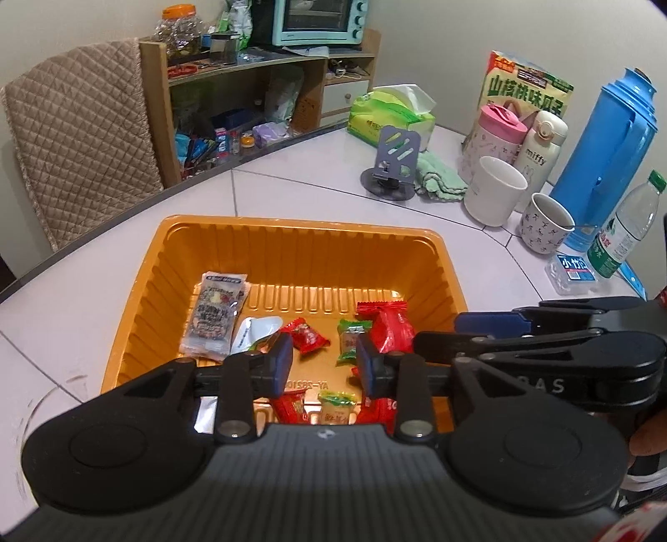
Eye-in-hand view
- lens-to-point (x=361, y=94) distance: 119.1 centimetres
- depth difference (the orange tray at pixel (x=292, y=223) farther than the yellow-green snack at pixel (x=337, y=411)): 5.6 centimetres
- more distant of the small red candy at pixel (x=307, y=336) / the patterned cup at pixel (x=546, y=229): the patterned cup
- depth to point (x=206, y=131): 97.7 centimetres
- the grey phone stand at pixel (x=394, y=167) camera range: 41.0 centimetres
